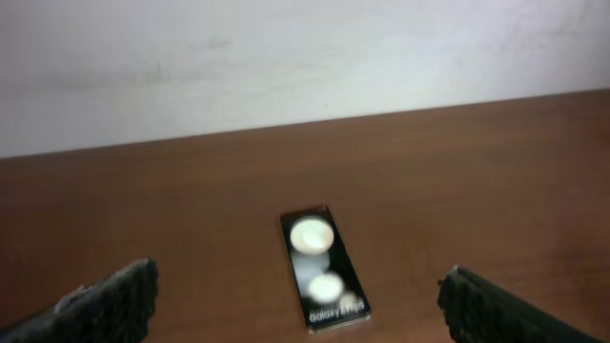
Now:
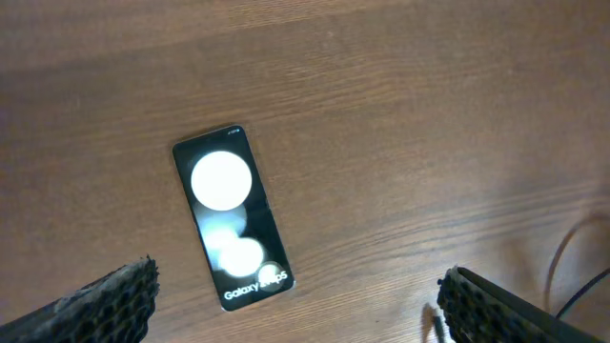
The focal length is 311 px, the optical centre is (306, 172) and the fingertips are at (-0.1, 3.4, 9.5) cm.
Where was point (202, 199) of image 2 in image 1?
[297, 246]
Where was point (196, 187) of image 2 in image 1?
[294, 238]
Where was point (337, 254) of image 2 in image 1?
[408, 297]
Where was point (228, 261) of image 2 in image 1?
[313, 289]
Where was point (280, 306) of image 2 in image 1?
[361, 337]
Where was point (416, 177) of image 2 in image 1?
[469, 243]
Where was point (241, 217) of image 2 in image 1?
[326, 259]
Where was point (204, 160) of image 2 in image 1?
[300, 223]
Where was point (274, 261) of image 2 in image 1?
[352, 291]
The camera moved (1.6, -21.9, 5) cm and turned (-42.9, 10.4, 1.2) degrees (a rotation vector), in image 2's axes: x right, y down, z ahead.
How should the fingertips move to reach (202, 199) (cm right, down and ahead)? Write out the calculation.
In image 1: (297, 246)
Lens distortion: small
Without the rotation = (297, 246) rotated by (42.9, -10.4, -1.2) degrees = (231, -5)
Parallax in y = -5 − 199 = -204 px
Pixels from centre = -5 − 172 = -177 px
Depth = (focal length × move down − pixels from centre × move ahead) ÷ parallax = (311 × (-21.9) − (-177) × 5) ÷ (-204) = (-6810.9 − (-885)) ÷ (-204) = -5925.9 ÷ (-204) = 29.0 cm
Right of the camera = (x − centre x) × depth ÷ focal length = (202 − 306) × 29.0 ÷ 311 = -9.7 cm
Down from the camera = (y − centre y) × depth ÷ focal length = (199 − 172) × 29.0 ÷ 311 = 2.5 cm
From the fingertips = (right, down, depth) − fingertips = (-9.7, 2.5, 29.0) − (-0.1, 3.4, 9.5) = (-9.6, -0.9, 19.5) cm
If I closed now, would that point be between the fingertips? no
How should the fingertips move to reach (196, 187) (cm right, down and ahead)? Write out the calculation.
In image 1: (294, 238)
Lens distortion: small
Without the rotation = (294, 238) rotated by (42.9, -10.4, -1.2) degrees = (226, -16)
Parallax in y = -16 − 187 = -203 px
Pixels from centre = -16 − 172 = -188 px
Depth = (focal length × move down − pixels from centre × move ahead) ÷ parallax = (311 × (-21.9) − (-188) × 5) ÷ (-203) = (-6810.9 − (-940)) ÷ (-203) = -5870.9 ÷ (-203) = 28.9 cm
Right of the camera = (x − centre x) × depth ÷ focal length = (196 − 306) × 28.9 ÷ 311 = -10.2 cm
Down from the camera = (y − centre y) × depth ÷ focal length = (187 − 172) × 28.9 ÷ 311 = 1.4 cm
From the fingertips = (right, down, depth) − fingertips = (-10.2, 1.4, 28.9) − (-0.1, 3.4, 9.5) = (-10.1, -2.0, 19.4) cm
If I closed now, would that point be between the fingertips? no
